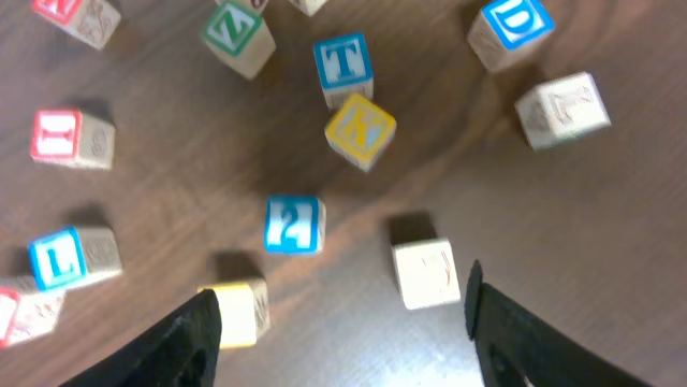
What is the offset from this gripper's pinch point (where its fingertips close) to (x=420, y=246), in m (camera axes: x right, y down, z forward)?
(0.043, -0.006, 0.091)

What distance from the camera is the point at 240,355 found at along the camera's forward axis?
0.215 m

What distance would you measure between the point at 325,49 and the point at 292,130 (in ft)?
0.182

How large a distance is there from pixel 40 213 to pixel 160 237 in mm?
89

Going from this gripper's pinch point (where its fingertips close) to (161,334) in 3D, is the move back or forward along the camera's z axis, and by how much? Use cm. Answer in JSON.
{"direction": "back", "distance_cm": 2.5}

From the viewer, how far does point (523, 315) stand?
75mm

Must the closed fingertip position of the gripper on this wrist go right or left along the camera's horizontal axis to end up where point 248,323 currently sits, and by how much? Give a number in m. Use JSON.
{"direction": "left", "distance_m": 0.049}

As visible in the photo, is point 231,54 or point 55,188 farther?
point 55,188

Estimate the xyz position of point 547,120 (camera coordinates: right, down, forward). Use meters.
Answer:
(0.116, -0.039, 0.192)

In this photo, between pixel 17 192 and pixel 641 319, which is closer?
pixel 641 319

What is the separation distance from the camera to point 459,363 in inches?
8.08

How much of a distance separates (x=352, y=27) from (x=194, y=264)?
0.189 meters

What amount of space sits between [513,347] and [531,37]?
0.611 feet

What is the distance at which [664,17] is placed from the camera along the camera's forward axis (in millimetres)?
222

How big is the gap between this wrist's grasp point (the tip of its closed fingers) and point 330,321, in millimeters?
127

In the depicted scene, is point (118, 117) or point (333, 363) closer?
point (333, 363)

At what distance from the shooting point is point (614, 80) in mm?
219

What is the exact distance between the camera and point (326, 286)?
216mm

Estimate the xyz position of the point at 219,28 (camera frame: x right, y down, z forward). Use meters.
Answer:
(-0.073, -0.099, 0.210)

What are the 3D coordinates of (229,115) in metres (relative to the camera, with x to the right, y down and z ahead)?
(-0.075, -0.051, 0.235)

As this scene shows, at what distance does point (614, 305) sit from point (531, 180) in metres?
0.086

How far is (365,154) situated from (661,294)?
19.2 centimetres

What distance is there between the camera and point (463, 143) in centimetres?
22.1

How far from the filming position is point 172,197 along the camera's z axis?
0.756 feet

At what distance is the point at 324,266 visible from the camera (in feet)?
0.715
